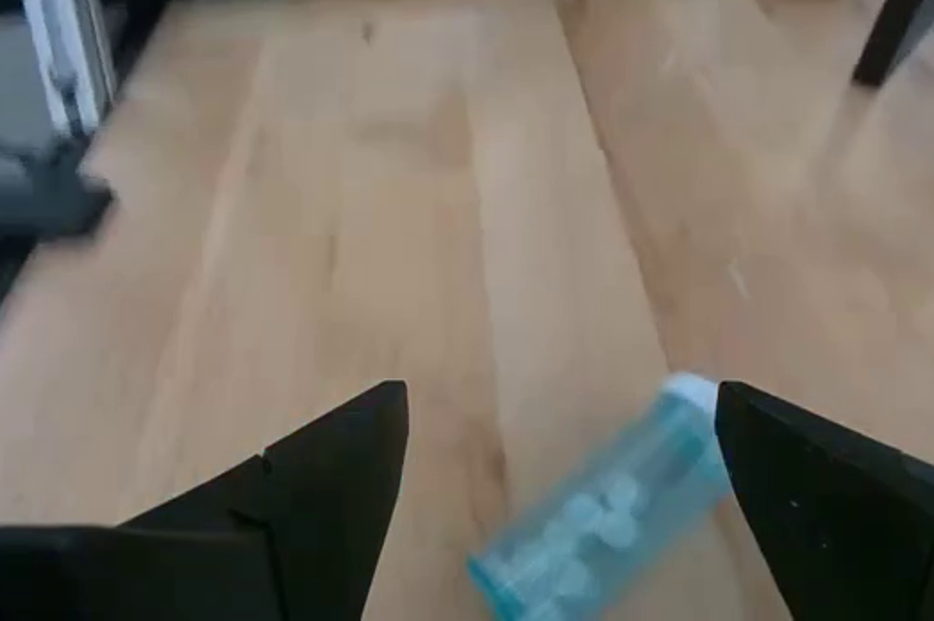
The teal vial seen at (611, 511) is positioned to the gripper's right.
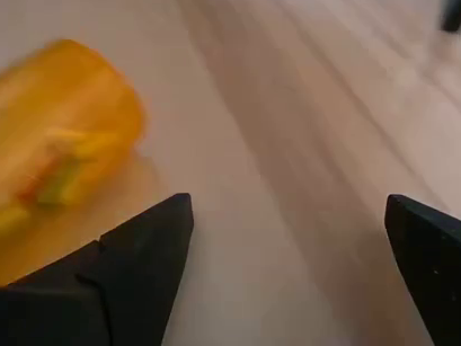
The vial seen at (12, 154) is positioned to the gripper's left.
